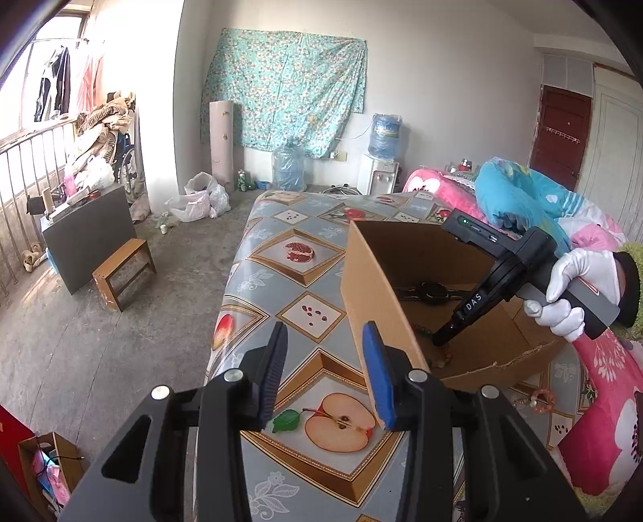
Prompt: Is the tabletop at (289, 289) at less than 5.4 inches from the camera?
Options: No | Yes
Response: No

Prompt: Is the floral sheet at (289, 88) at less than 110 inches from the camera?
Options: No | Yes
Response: Yes

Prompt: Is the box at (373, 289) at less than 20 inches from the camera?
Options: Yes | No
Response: Yes

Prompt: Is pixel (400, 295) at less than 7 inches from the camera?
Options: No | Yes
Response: No

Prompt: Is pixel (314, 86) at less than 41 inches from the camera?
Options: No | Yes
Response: No

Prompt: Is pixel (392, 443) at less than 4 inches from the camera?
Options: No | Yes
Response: No

